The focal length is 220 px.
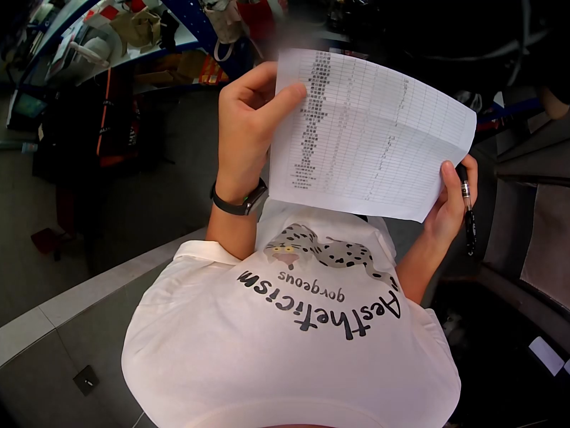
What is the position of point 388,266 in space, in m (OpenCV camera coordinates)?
(0.152, 0.076, 0.289)

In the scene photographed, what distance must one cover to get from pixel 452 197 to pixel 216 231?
0.978ft

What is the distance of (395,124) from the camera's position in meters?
0.169

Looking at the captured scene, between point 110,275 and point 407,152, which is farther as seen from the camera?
point 110,275

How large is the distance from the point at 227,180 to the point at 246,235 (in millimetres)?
112

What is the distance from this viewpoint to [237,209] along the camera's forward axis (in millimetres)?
236

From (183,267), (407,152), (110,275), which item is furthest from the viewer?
(110,275)

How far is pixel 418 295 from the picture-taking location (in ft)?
1.008

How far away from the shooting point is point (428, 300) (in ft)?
4.570

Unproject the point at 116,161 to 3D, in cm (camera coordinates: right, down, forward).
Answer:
(-111.7, -35.7, 110.5)

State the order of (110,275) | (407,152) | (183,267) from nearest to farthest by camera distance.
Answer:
(407,152) < (183,267) < (110,275)

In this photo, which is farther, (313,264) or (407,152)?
(313,264)

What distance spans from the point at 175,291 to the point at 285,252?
0.140m

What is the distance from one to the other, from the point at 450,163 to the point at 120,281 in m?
0.863

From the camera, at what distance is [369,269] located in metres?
0.282

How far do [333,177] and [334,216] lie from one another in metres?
0.183

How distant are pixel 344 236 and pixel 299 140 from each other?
218 millimetres

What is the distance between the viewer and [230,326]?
0.570 ft

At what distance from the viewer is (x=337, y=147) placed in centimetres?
19.7

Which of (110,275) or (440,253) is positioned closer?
(440,253)

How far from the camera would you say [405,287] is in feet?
1.045

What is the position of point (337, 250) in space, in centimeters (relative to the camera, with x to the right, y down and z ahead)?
(7.9, 5.5, 32.2)

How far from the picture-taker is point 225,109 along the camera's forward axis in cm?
16.3
